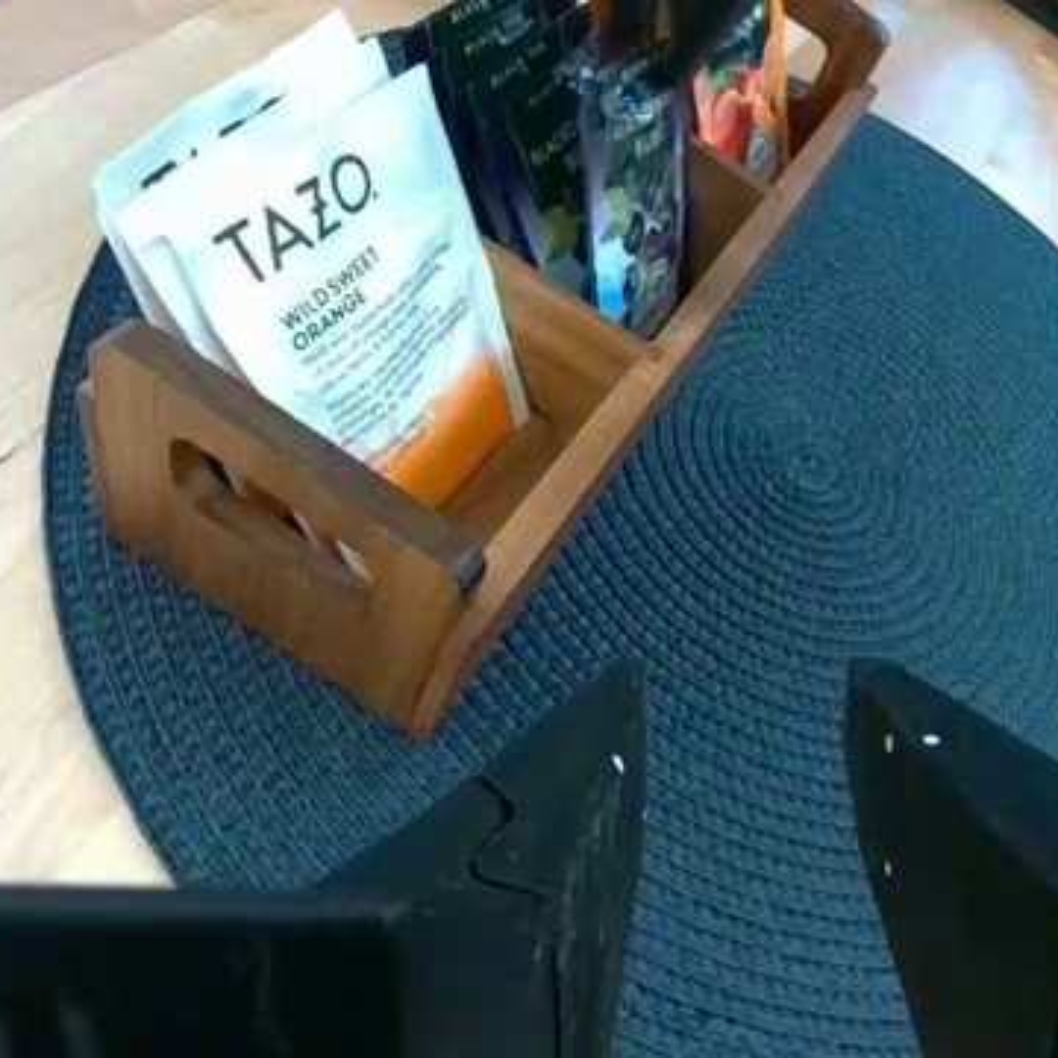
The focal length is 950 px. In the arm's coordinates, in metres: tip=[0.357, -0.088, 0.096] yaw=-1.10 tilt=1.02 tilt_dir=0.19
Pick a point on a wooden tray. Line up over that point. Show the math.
Wooden tray: pixel (392, 630)
Spot straight below the gripper: (477, 905)
Gap right in the image: about -0.029 m
Gap up in the image: about 0.037 m
Image right, in the arm's axes = (cos(yaw), sin(yaw)) = (cos(-1.10), sin(-1.10)) = (0.454, -0.891)
Image up, in the arm's axes = (-sin(yaw), cos(yaw)) = (0.891, 0.454)
Move = gap right * image right + gap up * image up = -0.029 * (0.454, -0.891) + 0.037 * (0.891, 0.454) = (0.020, 0.043) m
Goal = tip + move = (0.357, -0.088) + (0.020, 0.043) = (0.377, -0.045) m
Length of the move = sqrt(0.020^2 + 0.043^2) = 0.047 m
Lined up already (within 0.02 m)? 0.047 >= 0.02, so no
